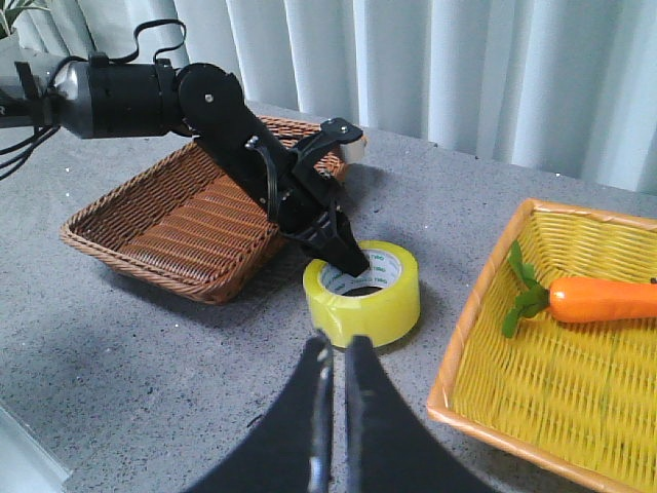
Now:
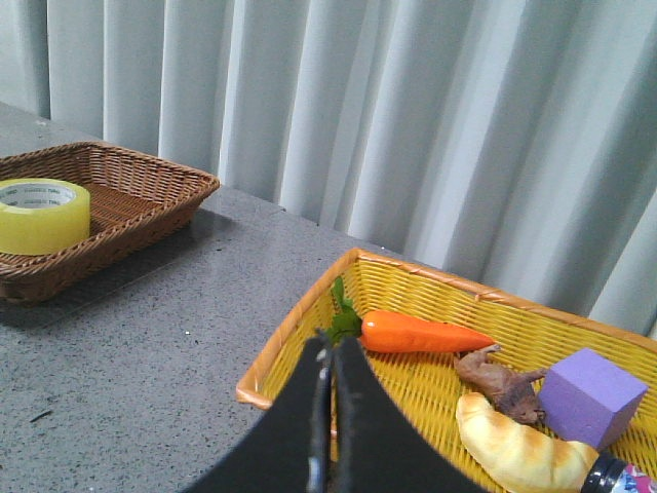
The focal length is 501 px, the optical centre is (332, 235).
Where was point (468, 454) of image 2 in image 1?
out of view
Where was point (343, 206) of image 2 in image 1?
[503, 131]
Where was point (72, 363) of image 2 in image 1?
[268, 360]
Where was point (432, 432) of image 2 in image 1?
[648, 418]
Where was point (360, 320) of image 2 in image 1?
[547, 292]
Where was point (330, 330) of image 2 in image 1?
[513, 311]
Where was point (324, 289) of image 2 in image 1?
[500, 262]
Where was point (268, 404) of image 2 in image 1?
[462, 424]
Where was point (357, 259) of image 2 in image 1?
[533, 211]
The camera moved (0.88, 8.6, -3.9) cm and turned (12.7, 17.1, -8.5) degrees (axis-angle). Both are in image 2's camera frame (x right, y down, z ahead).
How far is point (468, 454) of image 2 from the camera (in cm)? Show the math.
Match in image 1: out of view, so can't triangulate
Depth by eye: about 41.3 cm
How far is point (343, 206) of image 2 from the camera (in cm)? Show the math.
Match in image 1: (503, 131)
Lens distortion: small
Corrected for the turn = (503, 131) rotated by (-12.7, -17.1, 8.5) degrees = (350, 260)
Disparity in y = 260 - 206 = 54 px
Pixels from centre = 260 - 235 = 25 px
Depth = (focal length * move down - pixels from centre * move ahead) / disparity = (501 * 8.6 - 25 * (-3.9)) / 54 = (4308.6 - (-97.5)) / 54 = 4406.1 / 54 = 81.6 cm
